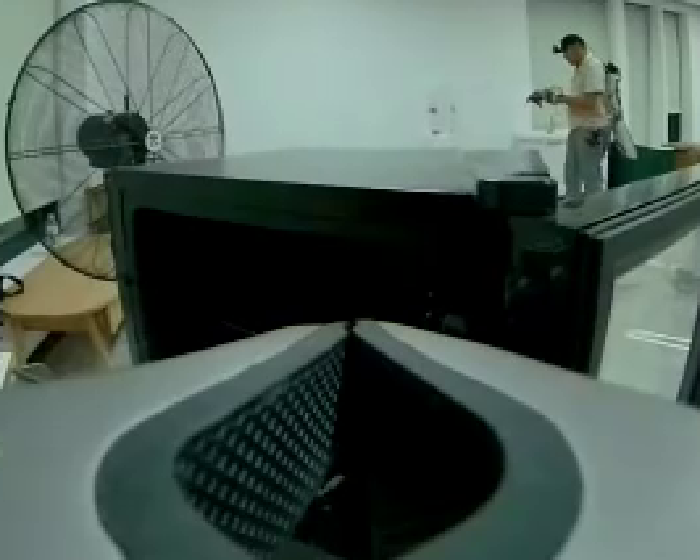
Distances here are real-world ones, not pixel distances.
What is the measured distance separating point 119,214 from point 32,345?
2045mm

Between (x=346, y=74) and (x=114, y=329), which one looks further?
(x=346, y=74)

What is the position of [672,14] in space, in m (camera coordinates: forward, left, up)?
(3.751, -4.613, 3.266)

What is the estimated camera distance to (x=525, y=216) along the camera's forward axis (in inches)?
6.85

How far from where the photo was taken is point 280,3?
10.121ft

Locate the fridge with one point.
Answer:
[306,235]

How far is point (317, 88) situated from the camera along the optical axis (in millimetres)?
3473

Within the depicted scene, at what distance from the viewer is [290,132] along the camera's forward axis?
11.792 ft

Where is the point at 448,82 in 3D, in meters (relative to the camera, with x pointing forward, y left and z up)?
(3.694, -1.050, 1.988)

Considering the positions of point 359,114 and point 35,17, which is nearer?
point 35,17

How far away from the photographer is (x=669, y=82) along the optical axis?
411.4cm

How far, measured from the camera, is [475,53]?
11.901ft

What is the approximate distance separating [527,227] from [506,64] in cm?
453.6

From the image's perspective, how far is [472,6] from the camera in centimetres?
342.2

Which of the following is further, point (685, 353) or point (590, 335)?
point (685, 353)

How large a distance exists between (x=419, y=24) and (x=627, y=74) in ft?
9.654

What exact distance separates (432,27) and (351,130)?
4.610ft

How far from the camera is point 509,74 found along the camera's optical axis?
149.16 inches
